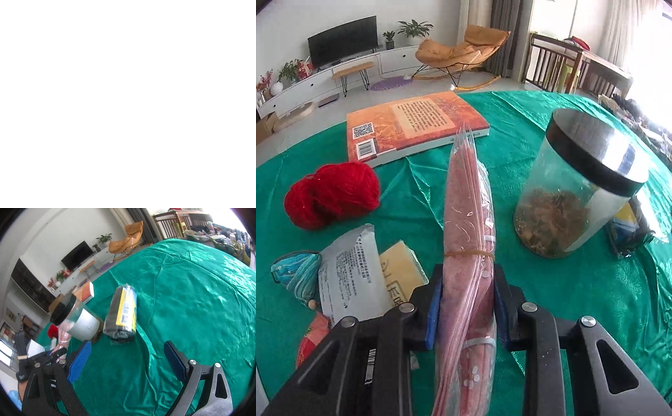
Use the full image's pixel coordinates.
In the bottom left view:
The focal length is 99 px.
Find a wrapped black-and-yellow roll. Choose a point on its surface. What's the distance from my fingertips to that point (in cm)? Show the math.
Where the fingertips would meet: at (127, 341), depth ≈ 12.9 cm
Wrapped black-and-yellow roll: at (123, 316), depth ≈ 17.4 cm
Forward = object depth - fingertip depth = 17.4 - 12.9 = 4.5 cm
Right of the fingertips ≈ -0.7 cm
Down from the fingertips ≈ -3.1 cm
Total distance = √(forward² + right² + down²) = √(4.5² + (-0.7)² + (-3.1)²) = 5.5 cm
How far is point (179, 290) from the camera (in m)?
0.198
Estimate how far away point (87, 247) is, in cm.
211.2
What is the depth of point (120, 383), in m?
0.144
